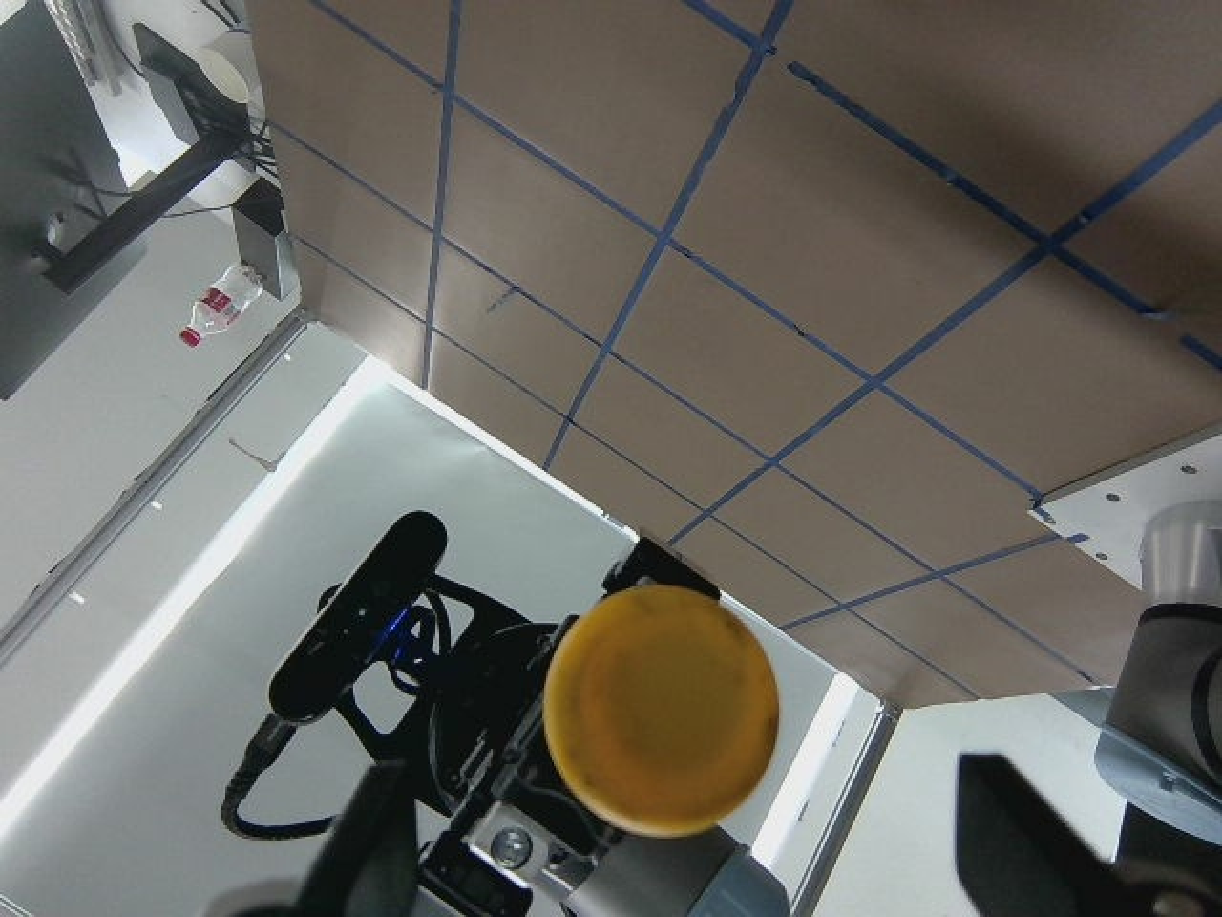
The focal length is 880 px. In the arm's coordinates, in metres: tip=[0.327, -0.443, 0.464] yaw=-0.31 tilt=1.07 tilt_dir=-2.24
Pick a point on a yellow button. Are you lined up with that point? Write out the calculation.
Yellow button: at (659, 696)
Where the gripper would land if lowered vertically: above the picture
Gap right in the picture ≈ -0.014 m
Gap up in the picture ≈ -0.025 m
Picture right, in the arm's axes = (cos(yaw), sin(yaw)) = (cos(-0.31), sin(-0.31)) = (0.952, -0.305)
Picture up, in the arm's axes = (-sin(yaw), cos(yaw)) = (0.305, 0.952)
Move = gap right * picture right + gap up * picture up = -0.014 * (0.952, -0.305) + (-0.025) * (0.305, 0.952) = (-0.021, -0.020) m
New position = tip + move = (0.327, -0.443) + (-0.021, -0.020) = (0.306, -0.463) m
Distance to move = sqrt((-0.021)^2 + (-0.020)^2) = 0.029 m
Lined up (within 0.02 m)? 0.029 >= 0.02, so no
